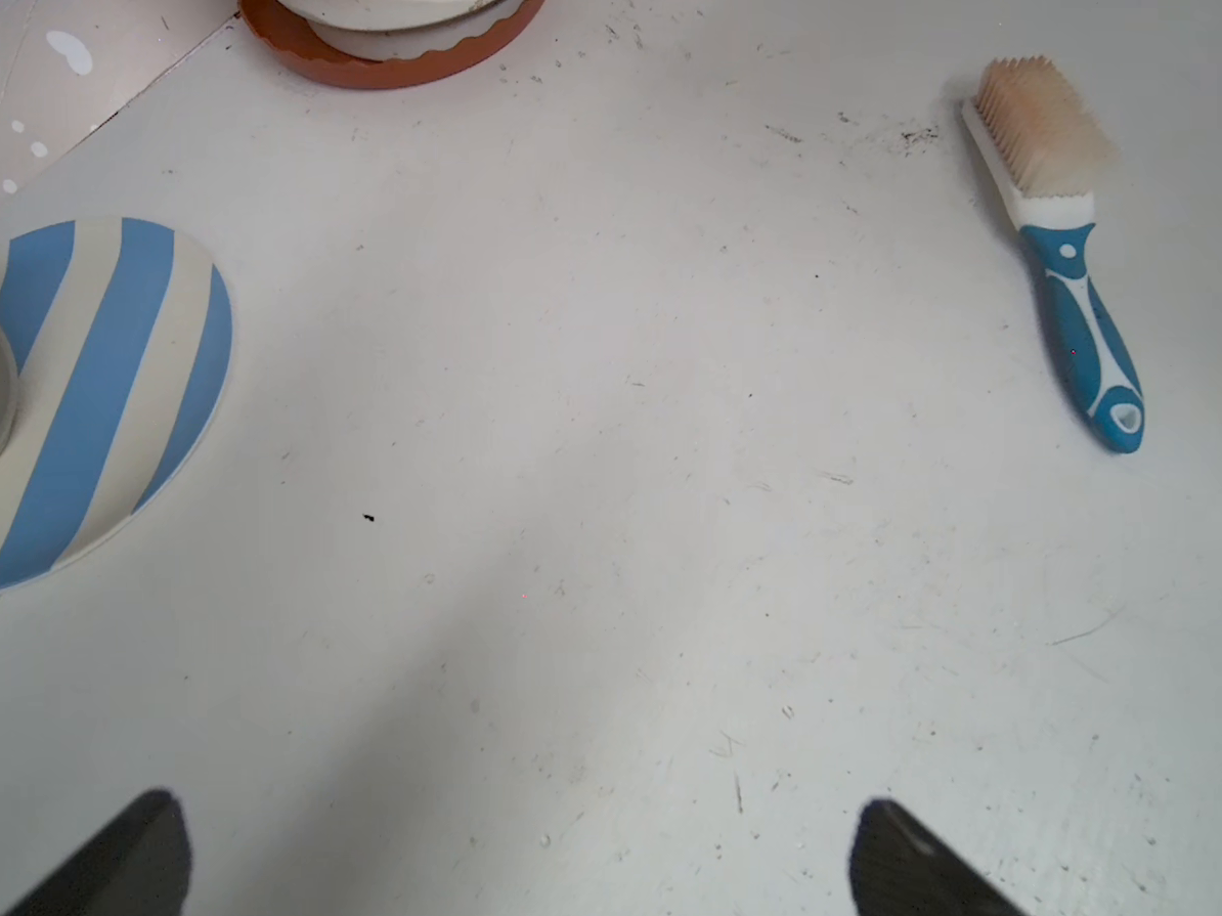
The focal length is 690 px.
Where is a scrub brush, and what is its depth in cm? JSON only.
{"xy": [1037, 134], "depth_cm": 31.2}
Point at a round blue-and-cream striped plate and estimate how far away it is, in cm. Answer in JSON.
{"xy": [108, 297], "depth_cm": 36.7}
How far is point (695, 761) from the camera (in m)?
0.240
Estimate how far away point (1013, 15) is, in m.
0.396
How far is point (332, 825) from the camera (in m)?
0.243
